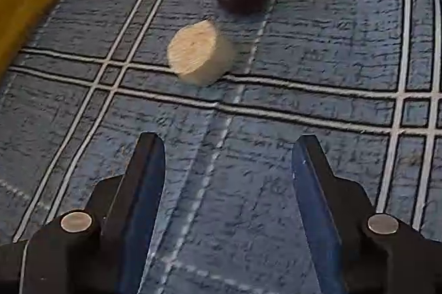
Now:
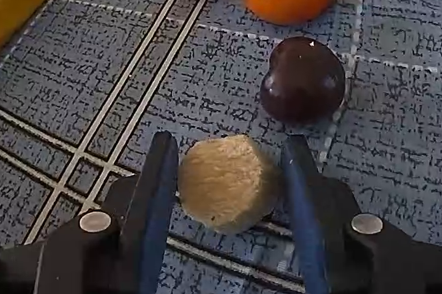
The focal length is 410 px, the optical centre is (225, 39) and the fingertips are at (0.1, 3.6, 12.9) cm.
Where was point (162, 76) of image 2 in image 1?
[158, 6]
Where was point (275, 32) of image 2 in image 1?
out of view
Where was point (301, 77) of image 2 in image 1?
out of view
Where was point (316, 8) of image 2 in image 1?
out of view
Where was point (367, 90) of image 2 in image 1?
out of view
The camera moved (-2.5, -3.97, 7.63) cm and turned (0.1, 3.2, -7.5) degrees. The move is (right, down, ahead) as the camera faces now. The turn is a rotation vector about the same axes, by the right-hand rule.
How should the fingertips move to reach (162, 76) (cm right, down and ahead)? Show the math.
In image 1: (158, 6)
Lens distortion: small
With the camera's turn undone = (158, 6) rotated by (-0.1, -3.2, 7.5) degrees = (139, -4)
Parallax in y = -4 - 76 = -80 px
Pixels from centre = -4 - 39 = -43 px
Depth = (focal length × move down - pixels from centre × move ahead) / parallax = (410 × (-3.97) - (-43) × 7.63) / (-80) = (-1627.7 - (-328.09)) / (-80) = -1299.61 / (-80) = 16.2 cm
Right of the camera = (x - centre x) × depth / focal length = (162 - 225) × 16.2 / 410 = -2.5 cm
Down from the camera = (y - centre y) × depth / focal length = (76 - 39) × 16.2 / 410 = 1.5 cm
Offset = (right, down, depth) - fingertips = (-2.5, 1.5, 16.2) - (0.1, 3.6, 12.9) = (-2.6, -2.1, 3.3) cm
Is that point where the fingertips would close? no
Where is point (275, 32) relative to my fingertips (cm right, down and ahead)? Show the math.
In image 1: out of view, so can't triangulate
Depth ≈ 16.2 cm
Right of the camera = (x - centre x) × depth / focal length = (275 - 225) × 16.2 / 410 = 2.0 cm
Down from the camera = (y - centre y) × depth / focal length = (32 - 39) × 16.2 / 410 = -0.3 cm
Offset = (right, down, depth) - fingertips = (2.0, -0.3, 16.2) - (0.1, 3.6, 12.9) = (1.9, -3.9, 3.3) cm
Is that point where the fingertips would close? no
